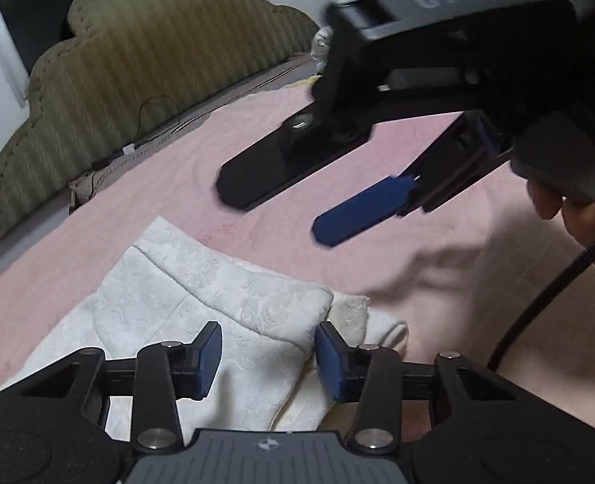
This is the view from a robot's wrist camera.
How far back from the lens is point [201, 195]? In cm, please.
43.5
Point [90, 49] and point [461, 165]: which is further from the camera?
point [90, 49]
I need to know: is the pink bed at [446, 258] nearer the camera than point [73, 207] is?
Yes.
